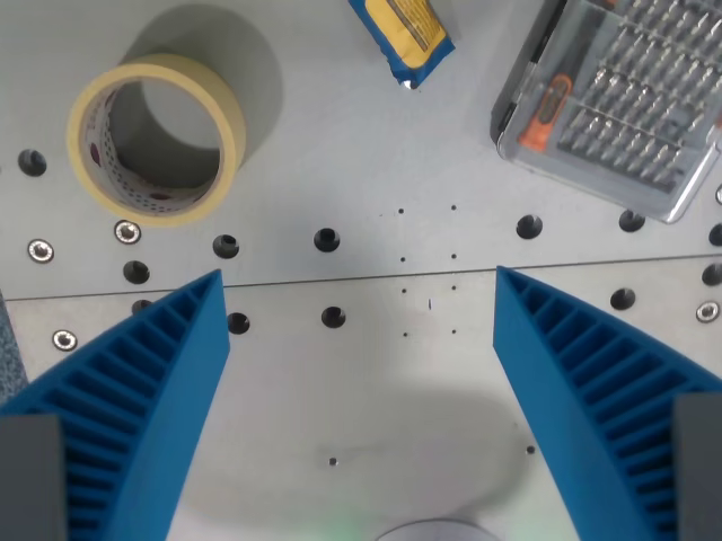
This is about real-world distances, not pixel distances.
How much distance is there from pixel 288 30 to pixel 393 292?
0.621 feet

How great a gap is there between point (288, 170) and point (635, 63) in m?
0.22

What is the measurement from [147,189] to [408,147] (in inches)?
6.75

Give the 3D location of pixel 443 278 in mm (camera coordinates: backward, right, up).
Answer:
(-486, 57, -1)

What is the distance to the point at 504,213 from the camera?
46.8cm

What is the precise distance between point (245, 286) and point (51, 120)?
164 mm

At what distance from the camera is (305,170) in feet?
1.49

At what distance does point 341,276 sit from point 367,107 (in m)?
0.12

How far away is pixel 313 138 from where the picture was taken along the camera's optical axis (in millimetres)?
444

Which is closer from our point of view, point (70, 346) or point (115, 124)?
point (115, 124)

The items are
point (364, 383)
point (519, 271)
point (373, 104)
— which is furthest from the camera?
point (364, 383)

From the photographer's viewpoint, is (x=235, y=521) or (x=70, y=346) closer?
(x=70, y=346)

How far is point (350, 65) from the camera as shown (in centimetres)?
42.5

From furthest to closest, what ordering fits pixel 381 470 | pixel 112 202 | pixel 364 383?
pixel 381 470 > pixel 364 383 > pixel 112 202

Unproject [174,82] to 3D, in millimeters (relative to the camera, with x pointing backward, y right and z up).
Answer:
(-379, -105, 108)

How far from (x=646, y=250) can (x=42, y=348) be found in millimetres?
441

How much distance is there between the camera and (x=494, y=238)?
47.5 cm

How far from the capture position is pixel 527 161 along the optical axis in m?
0.43

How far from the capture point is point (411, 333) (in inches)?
19.87

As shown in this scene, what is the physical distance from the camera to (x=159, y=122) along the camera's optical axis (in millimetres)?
437

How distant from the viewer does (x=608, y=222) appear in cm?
47.2

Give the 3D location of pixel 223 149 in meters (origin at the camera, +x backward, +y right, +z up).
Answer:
(-0.399, -0.082, 0.075)

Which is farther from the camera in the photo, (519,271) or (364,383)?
(364,383)
